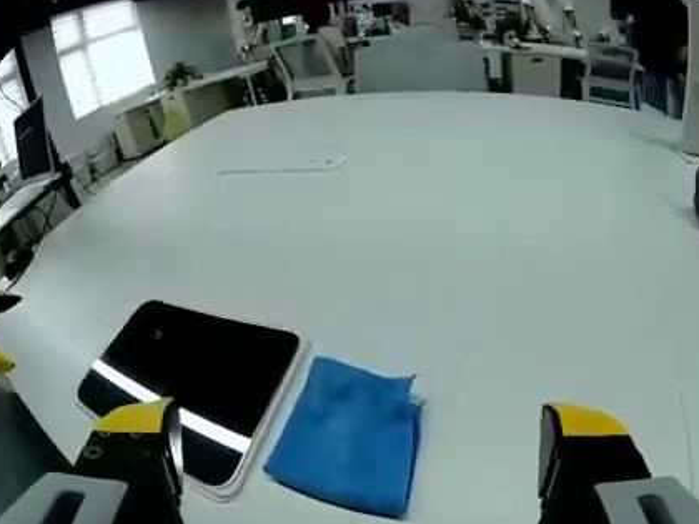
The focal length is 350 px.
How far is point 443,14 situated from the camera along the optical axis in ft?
5.47

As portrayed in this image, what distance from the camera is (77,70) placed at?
3.06 metres

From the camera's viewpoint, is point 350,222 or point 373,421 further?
point 350,222

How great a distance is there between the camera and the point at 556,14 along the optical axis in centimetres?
221.3

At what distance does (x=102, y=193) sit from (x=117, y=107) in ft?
14.34

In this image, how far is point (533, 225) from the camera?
1.297 feet

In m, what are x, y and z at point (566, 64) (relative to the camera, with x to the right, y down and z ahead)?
(1.714, -1.531, 2.030)

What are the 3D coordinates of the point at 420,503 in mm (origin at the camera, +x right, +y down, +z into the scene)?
(47, 157, 186)

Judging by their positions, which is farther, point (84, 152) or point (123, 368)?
point (84, 152)

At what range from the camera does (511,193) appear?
461mm

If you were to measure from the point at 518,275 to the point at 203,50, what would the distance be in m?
6.00

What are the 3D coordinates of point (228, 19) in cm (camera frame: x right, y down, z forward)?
(-208.6, -422.4, 476.3)

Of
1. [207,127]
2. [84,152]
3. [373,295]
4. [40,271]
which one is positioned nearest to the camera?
[373,295]

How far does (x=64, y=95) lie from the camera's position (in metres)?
3.00

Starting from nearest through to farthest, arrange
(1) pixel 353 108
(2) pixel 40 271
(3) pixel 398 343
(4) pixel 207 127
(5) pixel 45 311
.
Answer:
(3) pixel 398 343, (5) pixel 45 311, (2) pixel 40 271, (1) pixel 353 108, (4) pixel 207 127

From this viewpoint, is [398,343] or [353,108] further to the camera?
[353,108]

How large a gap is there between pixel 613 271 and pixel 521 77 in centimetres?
253.9

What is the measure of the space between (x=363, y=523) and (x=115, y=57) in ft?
18.27

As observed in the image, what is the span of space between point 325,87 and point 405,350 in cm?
205.3

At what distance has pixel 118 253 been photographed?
1.625ft

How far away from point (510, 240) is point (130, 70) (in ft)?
17.92

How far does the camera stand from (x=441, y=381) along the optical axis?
0.26 meters

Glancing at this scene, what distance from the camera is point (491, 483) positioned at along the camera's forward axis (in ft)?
0.61
